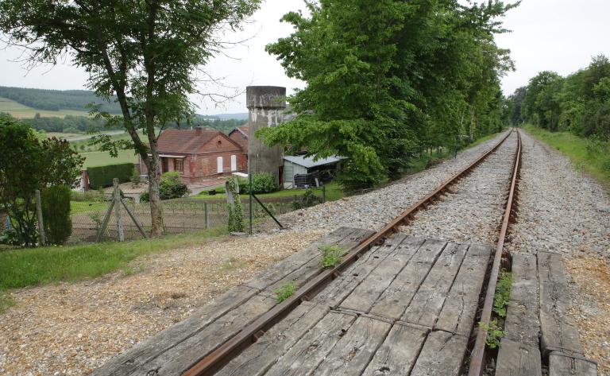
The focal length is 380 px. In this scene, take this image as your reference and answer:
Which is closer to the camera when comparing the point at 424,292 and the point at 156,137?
the point at 424,292

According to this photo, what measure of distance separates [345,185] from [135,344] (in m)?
13.5

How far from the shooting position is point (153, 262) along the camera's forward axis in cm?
621

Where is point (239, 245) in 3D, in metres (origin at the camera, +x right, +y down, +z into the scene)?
(-1.19, 1.04, 6.92)

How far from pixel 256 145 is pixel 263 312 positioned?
107ft

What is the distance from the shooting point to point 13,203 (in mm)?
10406

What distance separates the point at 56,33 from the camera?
35.2ft

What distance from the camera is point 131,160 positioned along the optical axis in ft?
163

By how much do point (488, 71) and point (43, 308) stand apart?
4282 cm

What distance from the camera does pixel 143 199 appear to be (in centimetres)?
3200

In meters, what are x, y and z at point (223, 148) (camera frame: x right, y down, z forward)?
(-9.80, -4.78, 45.75)

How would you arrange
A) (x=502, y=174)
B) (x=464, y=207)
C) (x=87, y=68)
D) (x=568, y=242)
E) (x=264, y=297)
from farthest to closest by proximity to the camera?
(x=502, y=174) → (x=87, y=68) → (x=464, y=207) → (x=568, y=242) → (x=264, y=297)

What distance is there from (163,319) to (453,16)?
2072cm

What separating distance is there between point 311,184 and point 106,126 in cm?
2711

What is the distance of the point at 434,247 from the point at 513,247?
54.6 inches

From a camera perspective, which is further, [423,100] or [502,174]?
[423,100]

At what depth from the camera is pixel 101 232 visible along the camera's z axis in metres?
9.93

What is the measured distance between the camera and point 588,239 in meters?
6.87

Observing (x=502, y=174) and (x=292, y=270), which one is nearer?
(x=292, y=270)

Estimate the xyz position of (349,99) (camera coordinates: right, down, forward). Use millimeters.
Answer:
(1830, -3596, 15508)

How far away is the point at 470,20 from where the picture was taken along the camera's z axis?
20.0 m

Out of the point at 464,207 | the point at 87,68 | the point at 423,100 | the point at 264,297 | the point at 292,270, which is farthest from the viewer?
the point at 423,100

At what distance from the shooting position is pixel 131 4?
10773mm
